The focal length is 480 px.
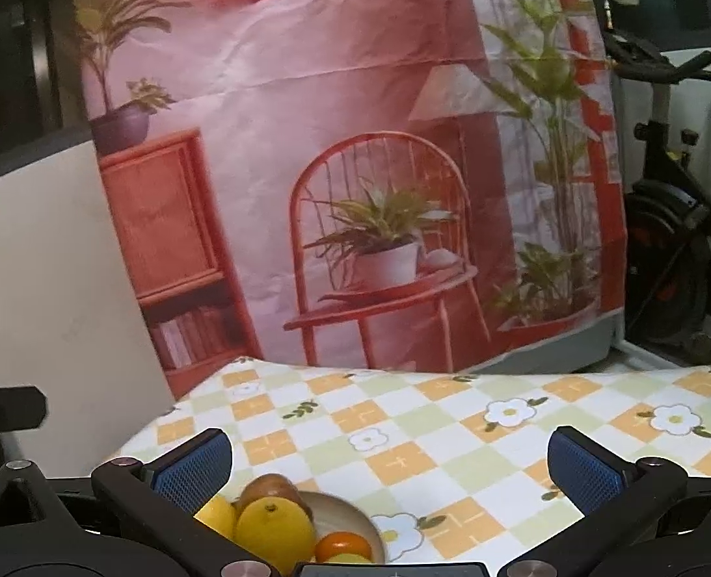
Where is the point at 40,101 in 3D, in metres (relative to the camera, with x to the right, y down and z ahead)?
(-0.926, -0.554, 1.119)

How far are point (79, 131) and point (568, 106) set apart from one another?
1.266 metres

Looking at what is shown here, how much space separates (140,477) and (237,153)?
34.82 inches

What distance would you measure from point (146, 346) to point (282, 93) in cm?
74.5

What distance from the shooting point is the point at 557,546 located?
58 mm

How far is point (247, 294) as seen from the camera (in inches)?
37.96

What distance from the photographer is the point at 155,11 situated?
2.558ft

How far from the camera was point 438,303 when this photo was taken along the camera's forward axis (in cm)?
110.3

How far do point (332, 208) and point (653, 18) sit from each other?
4.778 ft

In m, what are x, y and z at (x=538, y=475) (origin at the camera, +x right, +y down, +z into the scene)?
(0.160, 0.165, 0.385)

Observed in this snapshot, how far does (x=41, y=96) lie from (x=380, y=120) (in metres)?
1.006

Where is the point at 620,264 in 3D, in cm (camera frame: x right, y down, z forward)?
(75.4, -7.9, 123.9)

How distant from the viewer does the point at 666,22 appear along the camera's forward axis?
1284mm

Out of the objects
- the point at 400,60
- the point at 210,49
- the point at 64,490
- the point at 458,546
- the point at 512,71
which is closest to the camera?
the point at 64,490

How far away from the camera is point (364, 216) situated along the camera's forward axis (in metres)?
1.007

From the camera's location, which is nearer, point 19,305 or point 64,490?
point 64,490

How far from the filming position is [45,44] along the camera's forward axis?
43.01 inches

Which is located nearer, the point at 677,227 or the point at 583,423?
the point at 583,423

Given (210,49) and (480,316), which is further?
(480,316)

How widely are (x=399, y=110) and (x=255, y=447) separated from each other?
742 mm

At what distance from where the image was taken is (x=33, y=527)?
56mm

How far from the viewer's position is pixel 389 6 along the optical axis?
0.910 meters

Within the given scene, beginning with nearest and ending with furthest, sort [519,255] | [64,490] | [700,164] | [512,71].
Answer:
[64,490], [512,71], [519,255], [700,164]
